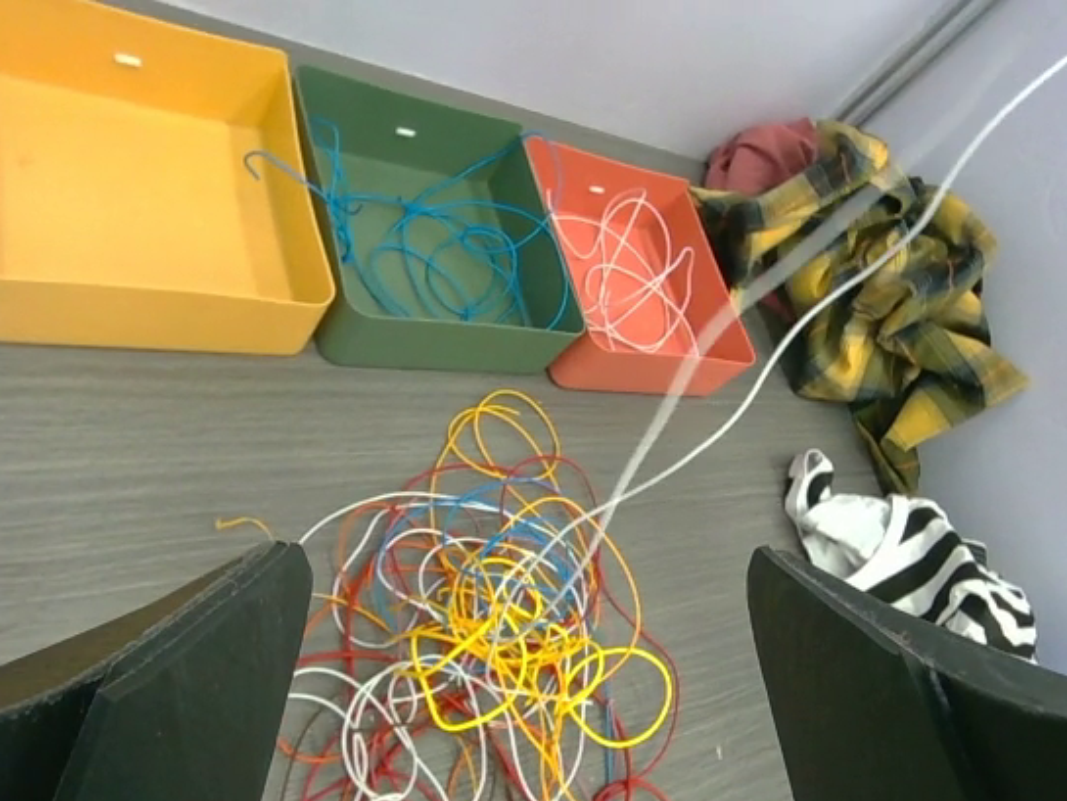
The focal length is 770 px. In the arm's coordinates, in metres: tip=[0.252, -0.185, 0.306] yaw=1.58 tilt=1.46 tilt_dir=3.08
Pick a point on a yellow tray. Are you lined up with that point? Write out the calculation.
Yellow tray: at (114, 224)
Where the gripper would land if lowered straight down: (214, 795)
Offset right in the image ~ -0.126 m
Offset up in the image ~ 0.306 m
Image right, in the arm's axes = (cos(yaw), sin(yaw)) = (cos(1.58), sin(1.58)) = (-0.009, 1.000)
Image up, in the arm's axes = (-sin(yaw), cos(yaw)) = (-1.000, -0.009)
Move = offset right * image right + offset up * image up = -0.126 * (-0.009, 1.000) + 0.306 * (-1.000, -0.009) = (-0.305, -0.129) m
Goal = tip + move = (0.252, -0.185) + (-0.305, -0.129) = (-0.053, -0.314) m
Distance to move = sqrt((-0.305)**2 + (-0.129)**2) = 0.331 m
Lined up (within 0.02 m)? 0.331 >= 0.02, so no
